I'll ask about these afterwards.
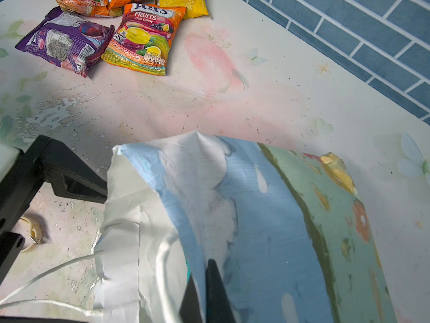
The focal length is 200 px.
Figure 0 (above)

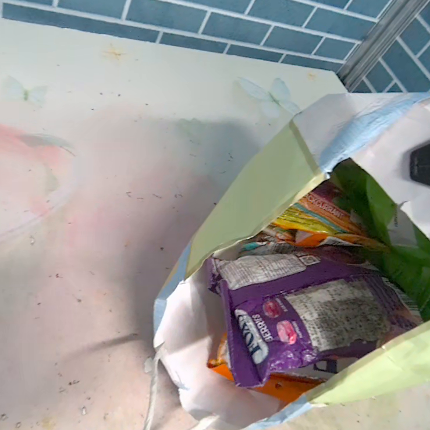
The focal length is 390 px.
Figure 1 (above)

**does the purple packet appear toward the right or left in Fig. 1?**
right

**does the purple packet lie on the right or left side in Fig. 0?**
left

